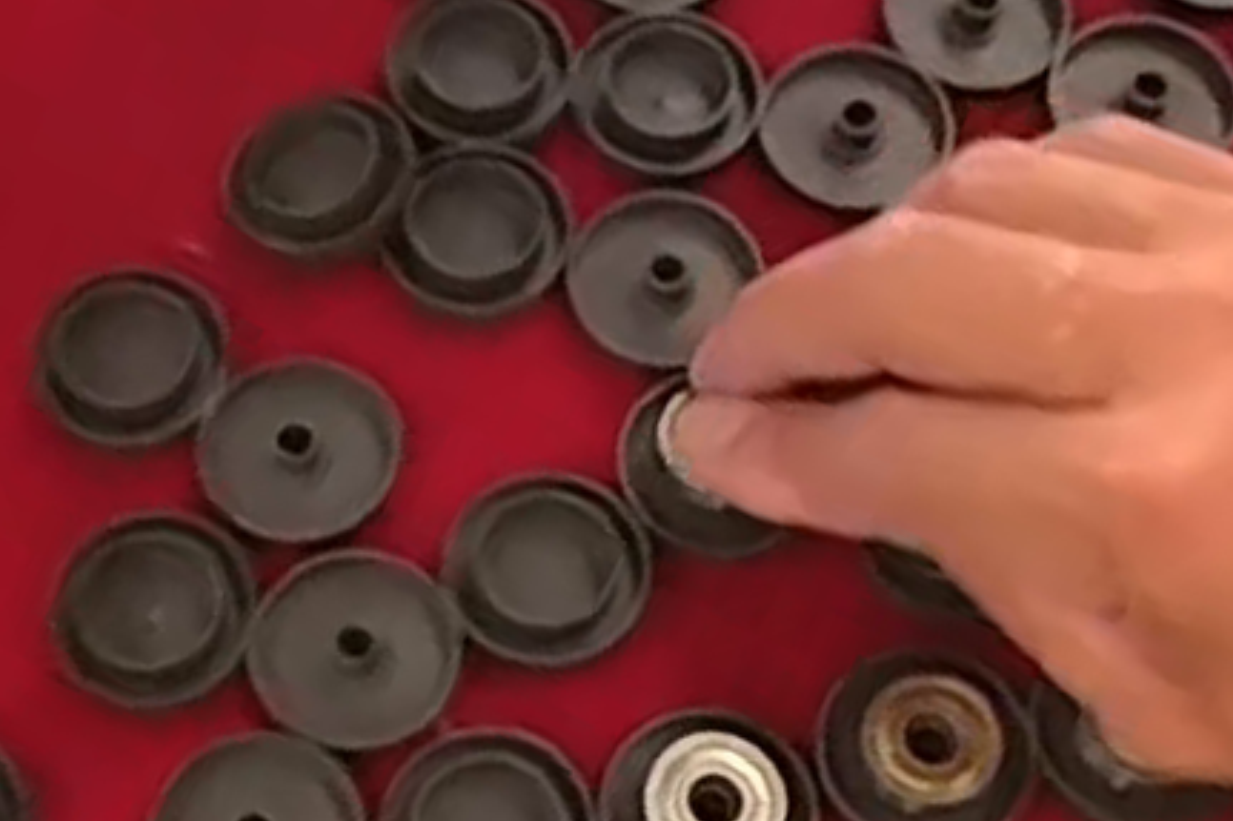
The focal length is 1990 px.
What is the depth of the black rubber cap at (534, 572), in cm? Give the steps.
Edge pixels: (441, 568), (653, 568)
Real size ≈ 3.4 cm
Size in pixels = 653 − 441 = 212 px
Distance = focal length × real size / size in pixels = 1990 × 3.4 / 212 = 31.9 cm
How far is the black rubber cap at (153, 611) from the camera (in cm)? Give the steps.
Edge pixels: (50, 611), (251, 611)
Real size ≈ 3.2 cm
Size in pixels = 251 − 50 = 201 px
Distance = focal length × real size / size in pixels = 1990 × 3.2 / 201 = 31.7 cm
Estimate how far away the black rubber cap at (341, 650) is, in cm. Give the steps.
Edge pixels: (245, 650), (463, 650)
Real size ≈ 3.5 cm
Size in pixels = 463 − 245 = 218 px
Distance = focal length × real size / size in pixels = 1990 × 3.5 / 218 = 31.9 cm
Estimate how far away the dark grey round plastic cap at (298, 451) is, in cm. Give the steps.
Edge pixels: (193, 451), (403, 451)
Real size ≈ 3.5 cm
Size in pixels = 403 − 193 = 210 px
Distance = focal length × real size / size in pixels = 1990 × 3.5 / 210 = 33.2 cm
